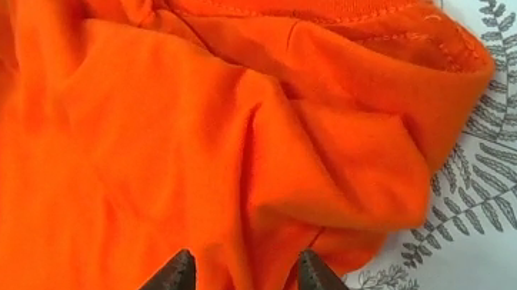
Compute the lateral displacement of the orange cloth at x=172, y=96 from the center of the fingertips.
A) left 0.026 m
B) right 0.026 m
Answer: A
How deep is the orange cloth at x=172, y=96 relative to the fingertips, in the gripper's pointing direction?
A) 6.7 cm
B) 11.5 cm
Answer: A
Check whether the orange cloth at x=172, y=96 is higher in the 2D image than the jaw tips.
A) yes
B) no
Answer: A
